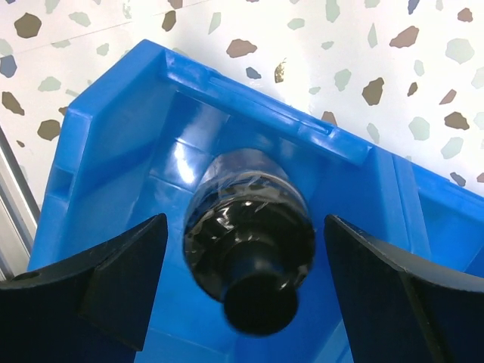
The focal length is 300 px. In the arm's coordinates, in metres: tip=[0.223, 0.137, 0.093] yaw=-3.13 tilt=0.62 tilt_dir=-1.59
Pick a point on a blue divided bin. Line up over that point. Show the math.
Blue divided bin: at (144, 134)
Going straight down, the gripper lands at: (245, 221)
Error right in the picture ≈ -0.062 m
Error up in the picture ≈ 0.040 m
Picture right, in the arm's axes = (cos(yaw), sin(yaw)) = (cos(-3.13), sin(-3.13)) = (-1.000, -0.012)
Picture up, in the arm's axes = (-sin(yaw), cos(yaw)) = (0.012, -1.000)
Move = error right × picture right + error up × picture up = -0.062 × (-1.000, -0.012) + 0.040 × (0.012, -1.000) = (0.062, -0.039) m
Target = tip + move = (0.223, 0.137) + (0.062, -0.039) = (0.285, 0.098) m
Length of the move = √(0.062² + (-0.039)²) = 0.073 m
Lined up to begin with (within 0.02 m)? 0.073 ≥ 0.02, so no
